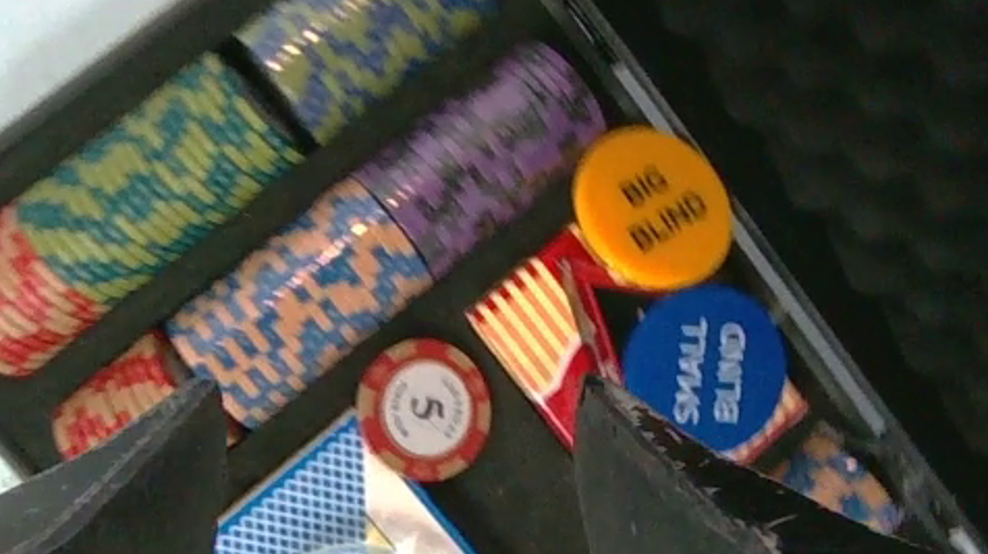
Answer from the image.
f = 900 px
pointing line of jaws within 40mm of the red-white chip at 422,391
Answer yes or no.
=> No
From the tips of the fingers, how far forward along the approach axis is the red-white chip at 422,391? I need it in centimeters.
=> 5.9cm
